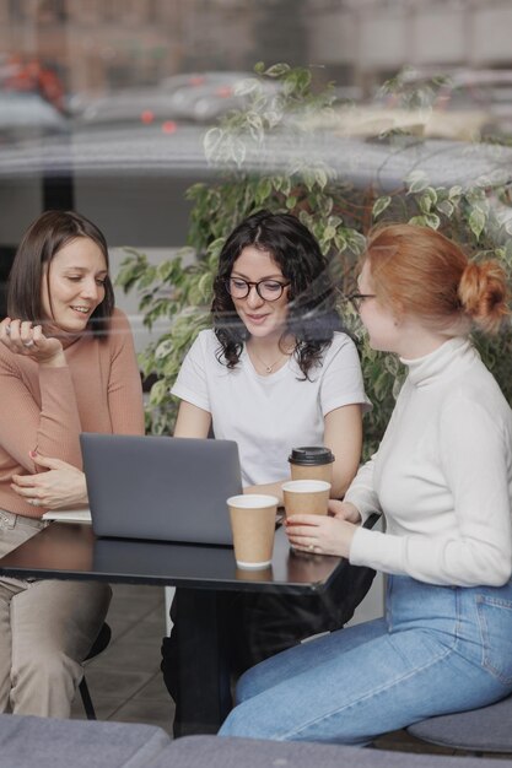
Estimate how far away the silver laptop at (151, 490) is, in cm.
390.2
